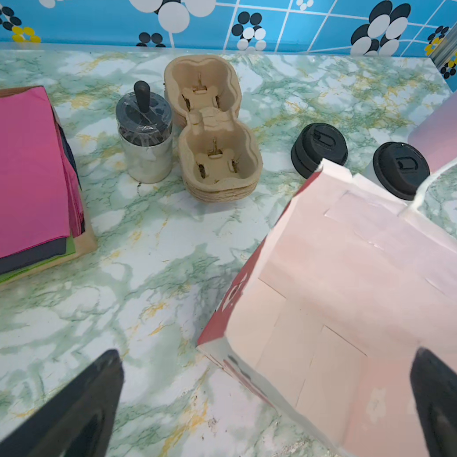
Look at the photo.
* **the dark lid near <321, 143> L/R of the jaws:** right
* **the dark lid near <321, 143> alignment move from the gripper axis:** right: 0.098 m and down: 0.060 m
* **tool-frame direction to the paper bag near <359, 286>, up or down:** down
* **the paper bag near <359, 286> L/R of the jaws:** right
